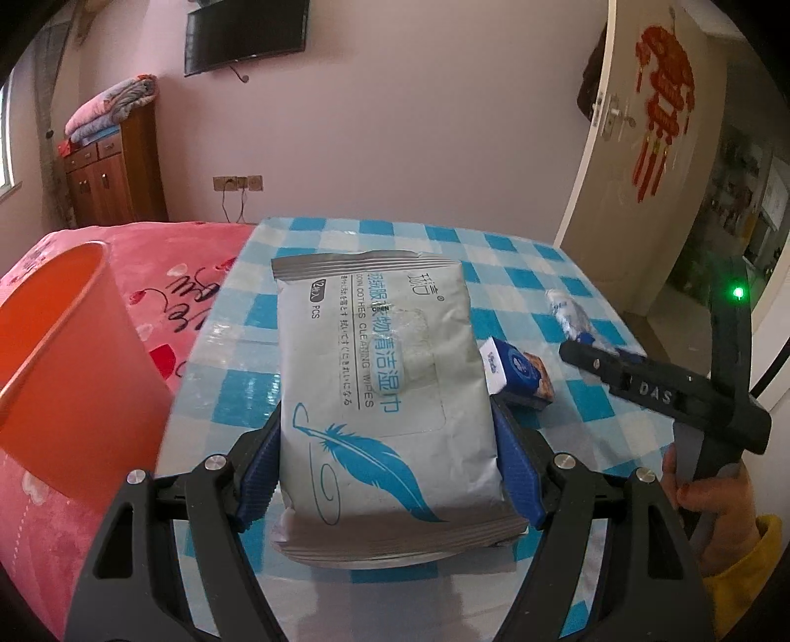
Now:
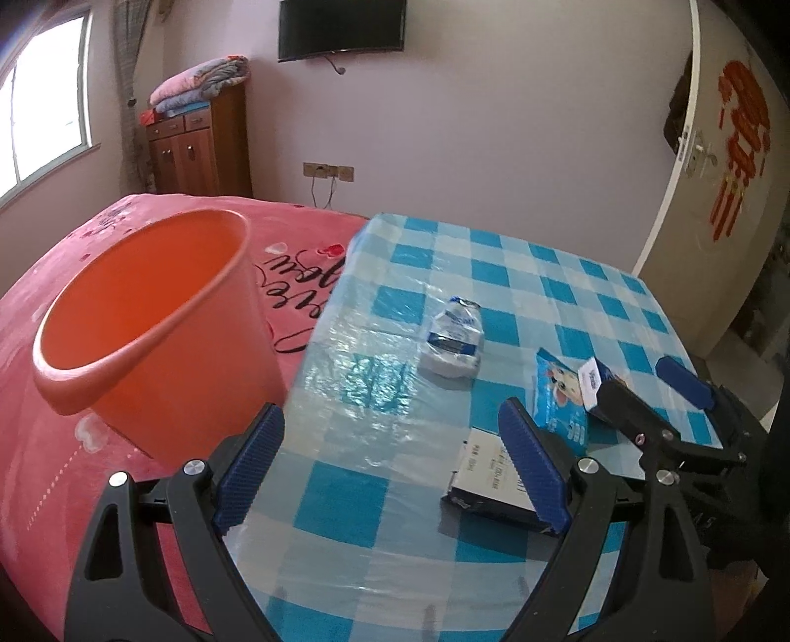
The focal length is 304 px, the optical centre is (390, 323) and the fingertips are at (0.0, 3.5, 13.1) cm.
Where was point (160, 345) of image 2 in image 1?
[24, 392]
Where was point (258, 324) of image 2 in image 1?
[135, 354]
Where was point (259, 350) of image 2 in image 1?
[140, 381]
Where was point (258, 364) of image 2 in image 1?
[142, 395]
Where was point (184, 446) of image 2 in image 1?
[91, 483]
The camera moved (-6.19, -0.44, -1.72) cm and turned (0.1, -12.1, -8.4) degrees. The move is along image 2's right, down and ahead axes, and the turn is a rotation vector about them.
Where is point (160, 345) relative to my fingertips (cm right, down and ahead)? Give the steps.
In image 1: (24, 392)
Lens distortion: too large to triangulate
Depth by eye ≈ 11.8 cm
Right of the camera ≈ -11.4 cm
Down from the camera ≈ 1.1 cm
From the fingertips = (right, down, depth) - fingertips = (-11.4, 1.1, 11.8) - (0.0, 3.5, 13.1) = (-11.4, -2.4, -1.3) cm
Would the fingertips close on that exact spot? no
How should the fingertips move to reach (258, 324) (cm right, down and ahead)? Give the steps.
In image 1: (135, 354)
Lens distortion: too large to triangulate
Depth by eye ≈ 21.6 cm
Right of the camera ≈ -10.1 cm
Down from the camera ≈ 0.1 cm
From the fingertips = (right, down, depth) - fingertips = (-10.1, 0.1, 21.6) - (0.0, 3.5, 13.1) = (-10.1, -3.4, 8.5) cm
Would the fingertips close on that exact spot? no
